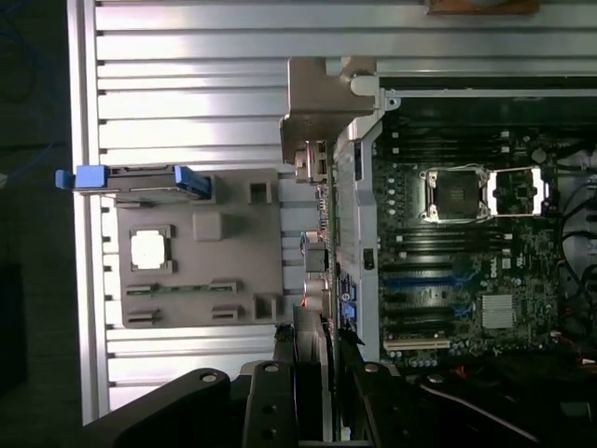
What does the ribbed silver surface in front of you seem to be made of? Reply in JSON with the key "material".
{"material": "metal"}

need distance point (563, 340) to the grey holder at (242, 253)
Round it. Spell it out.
forty-five centimetres

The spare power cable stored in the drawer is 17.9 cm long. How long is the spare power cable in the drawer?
The spare power cable is 17.9 cm long.

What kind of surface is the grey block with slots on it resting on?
A ribbed, silvery table

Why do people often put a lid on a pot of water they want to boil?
A lid keeps the heat in, so the water boils sooner.

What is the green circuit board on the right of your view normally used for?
Running a computer

